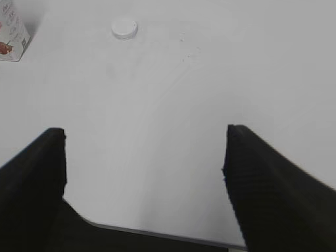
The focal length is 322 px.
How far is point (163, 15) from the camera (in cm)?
50.8
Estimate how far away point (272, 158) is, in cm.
9.3
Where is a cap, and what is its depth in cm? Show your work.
Position in the image: (124, 28)
Edge pixels: (111, 28), (137, 28)
Apparent size = 137 - 111 = 26 px
Physical size ≈ 4.0 cm
Depth = focal length · physical size / apparent size = 322 · 4.0 / 26 = 49.5 cm
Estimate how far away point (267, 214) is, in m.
0.087
